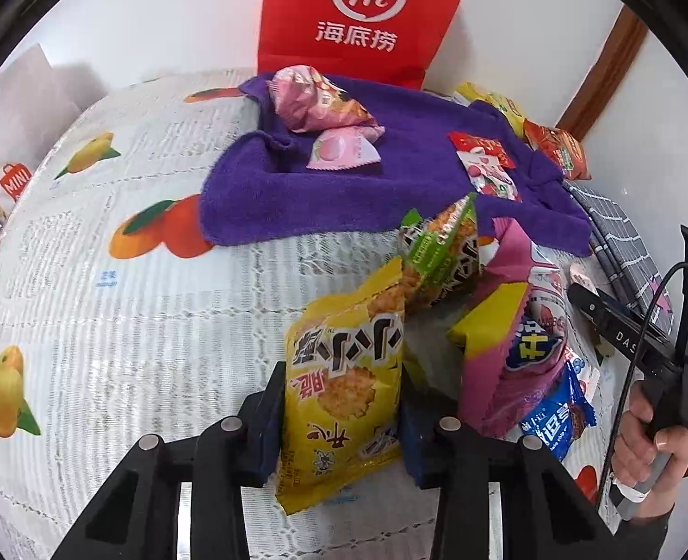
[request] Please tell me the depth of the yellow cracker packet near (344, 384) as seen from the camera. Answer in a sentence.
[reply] I'd say 8.5 centimetres.
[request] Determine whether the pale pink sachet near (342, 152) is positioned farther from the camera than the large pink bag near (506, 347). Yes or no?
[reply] yes
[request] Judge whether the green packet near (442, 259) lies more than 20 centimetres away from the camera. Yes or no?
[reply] no
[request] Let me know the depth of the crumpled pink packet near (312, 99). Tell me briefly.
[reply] Around 18.9 centimetres.
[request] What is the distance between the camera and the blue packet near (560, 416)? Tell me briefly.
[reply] 11.6 centimetres.
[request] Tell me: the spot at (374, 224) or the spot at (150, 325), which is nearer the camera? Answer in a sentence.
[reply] The spot at (150, 325) is the nearer one.
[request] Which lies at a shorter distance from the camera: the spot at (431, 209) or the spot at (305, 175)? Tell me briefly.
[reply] The spot at (305, 175), by the look of it.
